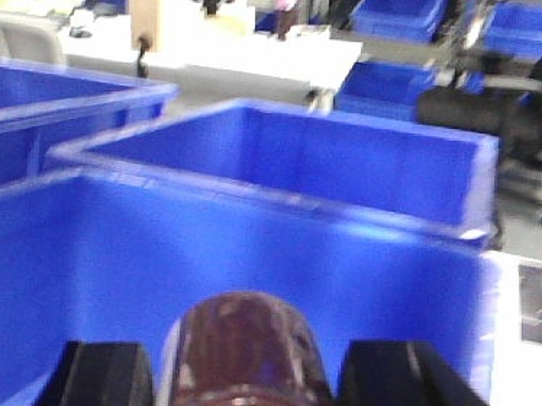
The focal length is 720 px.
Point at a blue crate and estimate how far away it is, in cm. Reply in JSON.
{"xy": [422, 179], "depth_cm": 93.4}
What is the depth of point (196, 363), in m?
0.106
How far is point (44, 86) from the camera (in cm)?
107.0
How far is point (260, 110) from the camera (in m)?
0.998
